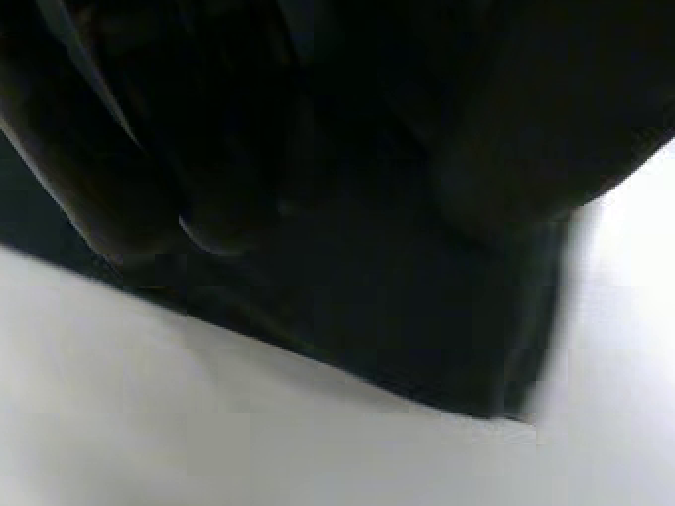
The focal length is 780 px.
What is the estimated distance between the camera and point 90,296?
20.2cm

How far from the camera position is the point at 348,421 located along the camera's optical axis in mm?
191

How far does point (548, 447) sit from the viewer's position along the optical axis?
189 mm

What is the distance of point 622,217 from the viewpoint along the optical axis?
206mm

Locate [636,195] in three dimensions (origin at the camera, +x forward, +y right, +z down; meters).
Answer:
(0.208, 0.079, -0.015)

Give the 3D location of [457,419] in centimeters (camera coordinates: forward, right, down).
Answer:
(19.1, 2.9, 4.1)

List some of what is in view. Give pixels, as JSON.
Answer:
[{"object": "dark cloth", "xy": [376, 316]}]

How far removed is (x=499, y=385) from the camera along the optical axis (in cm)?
18.9

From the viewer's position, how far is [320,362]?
7.73 inches

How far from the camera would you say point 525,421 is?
19.1 cm

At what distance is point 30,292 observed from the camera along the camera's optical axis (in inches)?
7.96
